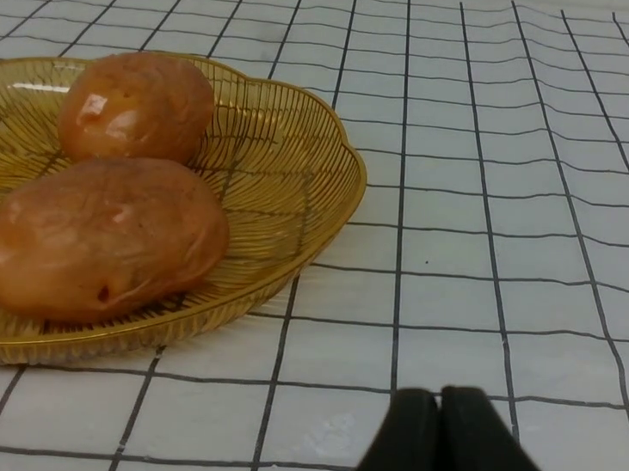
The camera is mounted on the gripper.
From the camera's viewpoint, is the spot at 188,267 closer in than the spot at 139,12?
Yep.
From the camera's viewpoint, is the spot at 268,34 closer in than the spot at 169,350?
Nope.
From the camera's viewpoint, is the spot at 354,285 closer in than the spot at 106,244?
Nope.
